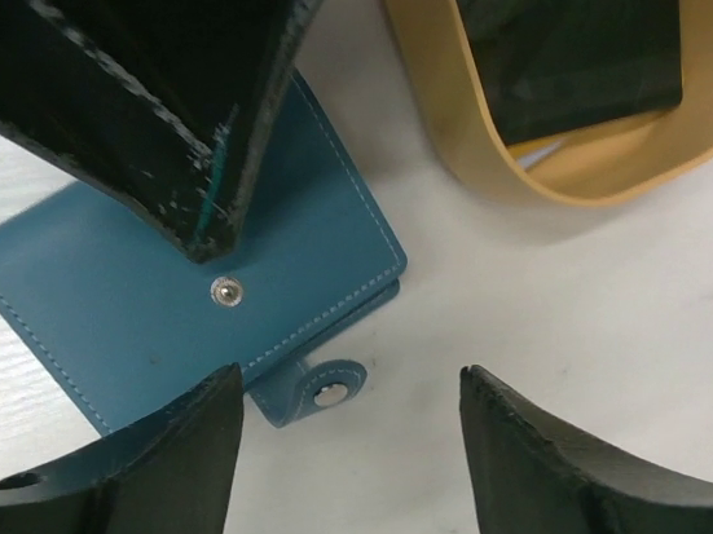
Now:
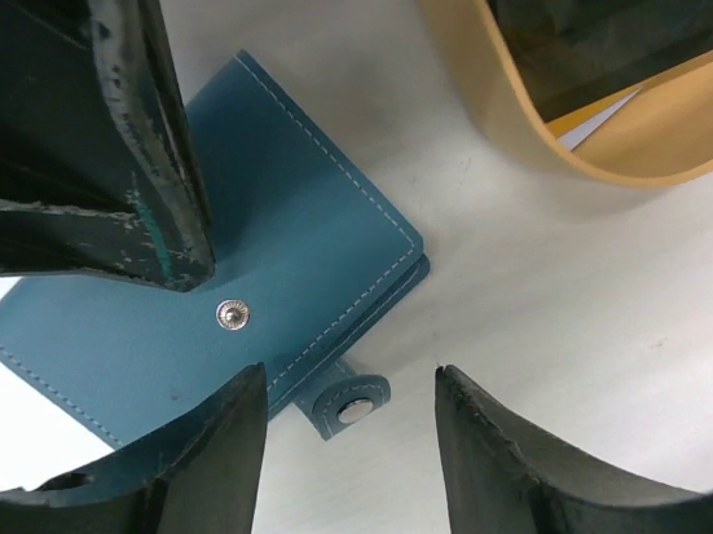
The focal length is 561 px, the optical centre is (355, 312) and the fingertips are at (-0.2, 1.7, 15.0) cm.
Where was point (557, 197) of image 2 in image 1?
[500, 226]
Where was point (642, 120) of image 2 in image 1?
[570, 164]
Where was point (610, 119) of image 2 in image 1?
[543, 159]
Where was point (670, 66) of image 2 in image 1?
[590, 124]
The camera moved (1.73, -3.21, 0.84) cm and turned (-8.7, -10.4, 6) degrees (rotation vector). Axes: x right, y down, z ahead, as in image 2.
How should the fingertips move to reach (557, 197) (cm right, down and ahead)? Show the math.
In image 1: (500, 226)
Lens distortion: small
Corrected for the turn = (500, 226) rotated by (8.7, 10.4, -6) degrees = (608, 105)
Parallax in y = 105 - 197 = -92 px
Pixels from centre = 105 - 312 = -207 px
Depth = (focal length * move down - pixels from centre * move ahead) / parallax = (561 * (-3.21) - (-207) * 0.84) / (-92) = (-1800.81 - (-173.88)) / (-92) = -1626.93 / (-92) = 17.7 cm
Right of the camera = (x - centre x) * depth / focal length = (557 - 355) * 17.7 / 561 = 6.4 cm
Down from the camera = (y - centre y) * depth / focal length = (197 - 312) * 17.7 / 561 = -3.6 cm
From the fingertips = (right, down, depth) - fingertips = (6.4, -3.6, 17.7) - (-0.2, 1.7, 15.0) = (6.6, -5.3, 2.7) cm
Between the fingers? no
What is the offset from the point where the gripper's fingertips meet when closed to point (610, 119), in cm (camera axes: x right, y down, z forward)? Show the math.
In image 1: (543, 159)
Lens distortion: small
Corrected for the turn = (543, 159) rotated by (8.7, 10.4, -6) degrees = (656, 17)
Parallax in y = 17 - 119 = -102 px
Pixels from centre = 17 - 312 = -295 px
Depth = (focal length * move down - pixels from centre * move ahead) / parallax = (561 * (-3.21) - (-295) * 0.84) / (-102) = (-1800.81 - (-247.8)) / (-102) = -1553.01 / (-102) = 15.2 cm
Right of the camera = (x - centre x) * depth / focal length = (610 - 355) * 15.2 / 561 = 6.9 cm
Down from the camera = (y - centre y) * depth / focal length = (119 - 312) * 15.2 / 561 = -5.2 cm
From the fingertips = (right, down, depth) - fingertips = (6.9, -5.2, 15.2) - (-0.2, 1.7, 15.0) = (7.1, -6.9, 0.2) cm
Between the fingers? no
